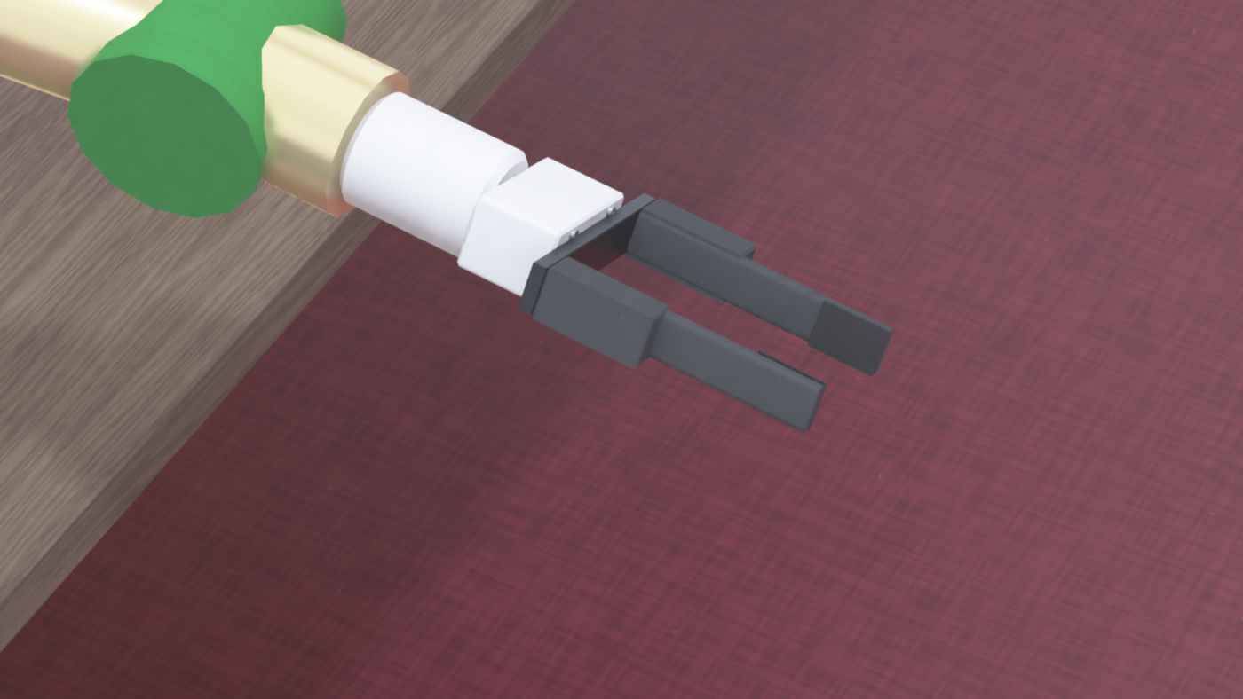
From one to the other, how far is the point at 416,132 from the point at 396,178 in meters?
0.019

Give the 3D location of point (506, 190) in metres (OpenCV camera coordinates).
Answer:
(-0.042, -0.058, 1.435)

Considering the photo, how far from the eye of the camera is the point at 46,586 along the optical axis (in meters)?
1.707

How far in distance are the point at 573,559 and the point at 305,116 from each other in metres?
1.177

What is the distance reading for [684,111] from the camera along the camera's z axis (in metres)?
2.911

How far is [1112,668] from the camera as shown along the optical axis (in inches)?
99.51

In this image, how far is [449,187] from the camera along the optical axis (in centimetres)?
143.7

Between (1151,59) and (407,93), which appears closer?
(407,93)

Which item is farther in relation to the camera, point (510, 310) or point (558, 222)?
point (510, 310)

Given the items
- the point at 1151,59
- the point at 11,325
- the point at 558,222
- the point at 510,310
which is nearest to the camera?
the point at 558,222

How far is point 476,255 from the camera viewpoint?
56.32 inches

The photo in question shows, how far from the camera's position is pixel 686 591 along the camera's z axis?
2577 mm

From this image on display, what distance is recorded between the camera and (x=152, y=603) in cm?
257.4

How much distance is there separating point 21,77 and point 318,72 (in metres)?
0.112

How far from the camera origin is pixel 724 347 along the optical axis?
1.391 metres

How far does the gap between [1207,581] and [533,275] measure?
1.261m

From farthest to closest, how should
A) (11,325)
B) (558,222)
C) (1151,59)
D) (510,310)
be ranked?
(1151,59), (510,310), (11,325), (558,222)

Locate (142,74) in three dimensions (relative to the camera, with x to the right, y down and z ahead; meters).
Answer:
(-0.174, -0.100, 1.440)

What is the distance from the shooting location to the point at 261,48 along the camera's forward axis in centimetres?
145.6

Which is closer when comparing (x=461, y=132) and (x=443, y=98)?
(x=461, y=132)

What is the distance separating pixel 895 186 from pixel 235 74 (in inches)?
57.07

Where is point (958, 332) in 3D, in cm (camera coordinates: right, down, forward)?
(23.3, -1.2, 274.5)

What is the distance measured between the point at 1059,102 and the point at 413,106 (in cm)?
151.5
